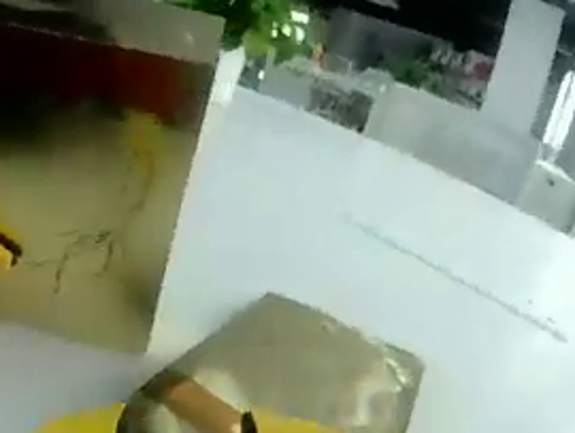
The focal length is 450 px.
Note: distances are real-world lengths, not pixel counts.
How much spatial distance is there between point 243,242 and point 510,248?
0.461 m

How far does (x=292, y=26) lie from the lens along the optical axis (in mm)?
856

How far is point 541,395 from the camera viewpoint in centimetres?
30.1

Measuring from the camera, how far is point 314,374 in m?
0.245

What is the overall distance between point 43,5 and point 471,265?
1.657ft

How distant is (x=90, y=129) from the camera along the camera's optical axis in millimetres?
167

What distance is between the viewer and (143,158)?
17.6 centimetres

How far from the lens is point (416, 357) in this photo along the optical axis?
298 millimetres

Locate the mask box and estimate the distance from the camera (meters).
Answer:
(64, 182), 0.175 meters

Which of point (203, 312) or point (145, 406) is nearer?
point (145, 406)

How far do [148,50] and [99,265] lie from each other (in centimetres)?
10.0

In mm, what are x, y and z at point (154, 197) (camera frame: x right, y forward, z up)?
(-56, 185, 8)

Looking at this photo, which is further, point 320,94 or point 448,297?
point 320,94

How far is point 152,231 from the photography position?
7.53 inches

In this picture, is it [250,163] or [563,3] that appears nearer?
[250,163]

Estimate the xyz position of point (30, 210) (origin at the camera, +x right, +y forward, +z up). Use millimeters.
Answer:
(-113, 177, 2)

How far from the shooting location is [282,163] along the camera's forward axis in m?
0.647

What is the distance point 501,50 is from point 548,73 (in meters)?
0.647
